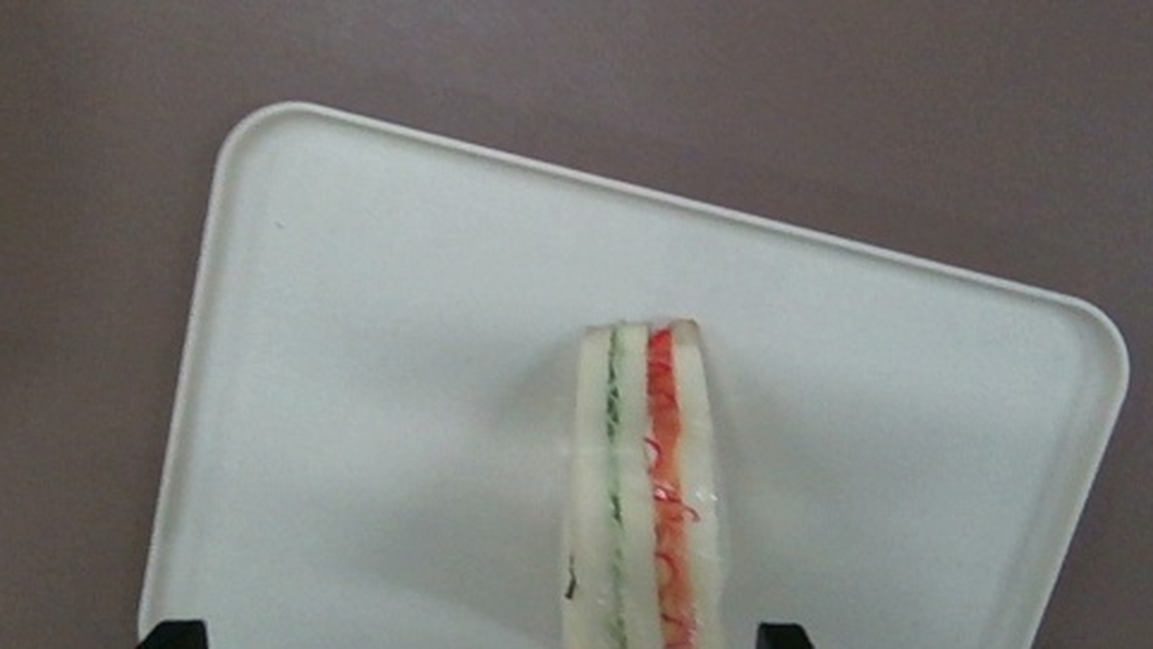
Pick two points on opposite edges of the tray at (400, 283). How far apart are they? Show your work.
Actual size ~ 38.5 cm
Edges: (181, 383), (1046, 600)
Apparent size = sqrt((1046 - 181)**2 + (600 - 383)**2) = 892 px
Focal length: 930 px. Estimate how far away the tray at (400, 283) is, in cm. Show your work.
Distance from the camera = focal length * actual size / apparent size = 930 * 38.5 / 892 = 40.1 cm
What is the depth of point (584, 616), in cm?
32.3
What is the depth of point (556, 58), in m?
0.37
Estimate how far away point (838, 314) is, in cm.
38.2
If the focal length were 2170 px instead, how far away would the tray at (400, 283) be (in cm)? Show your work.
Distance from the camera = focal length * actual size / apparent size = 2170 * 38.5 / 892 = 93.7 cm
